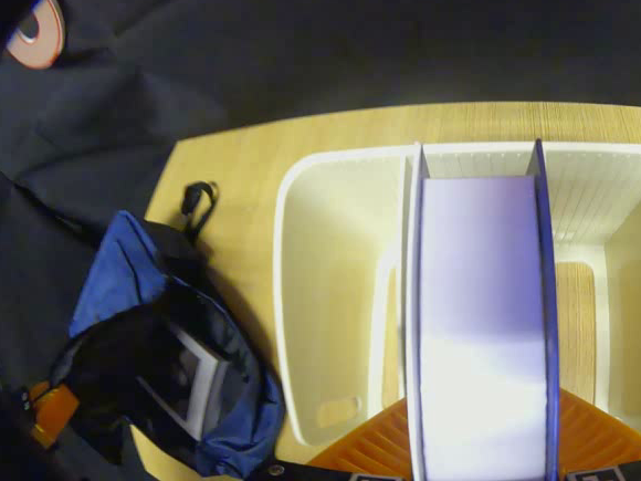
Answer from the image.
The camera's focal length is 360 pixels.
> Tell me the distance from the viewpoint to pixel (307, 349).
Roughly 266 millimeters
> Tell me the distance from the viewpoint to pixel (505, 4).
Roughly 184 millimeters
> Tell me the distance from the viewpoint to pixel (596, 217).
Roughly 204 millimeters
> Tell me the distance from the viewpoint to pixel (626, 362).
Roughly 180 millimeters
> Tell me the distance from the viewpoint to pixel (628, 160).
Roughly 135 millimeters
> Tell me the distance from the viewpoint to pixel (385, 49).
Roughly 287 millimeters
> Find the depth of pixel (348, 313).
Roughly 323 millimeters
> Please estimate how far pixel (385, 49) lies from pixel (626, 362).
Roughly 379 millimeters
